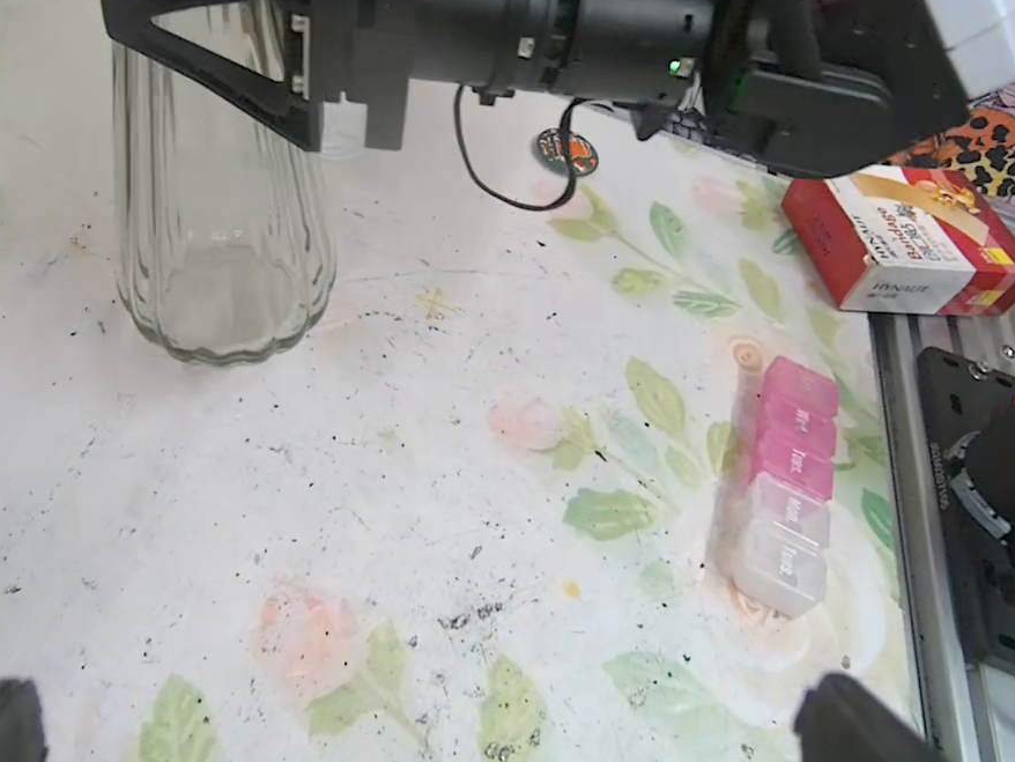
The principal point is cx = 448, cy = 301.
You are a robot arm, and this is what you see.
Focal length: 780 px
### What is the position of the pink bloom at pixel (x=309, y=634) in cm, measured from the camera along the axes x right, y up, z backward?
(-5.0, -14.4, -34.2)

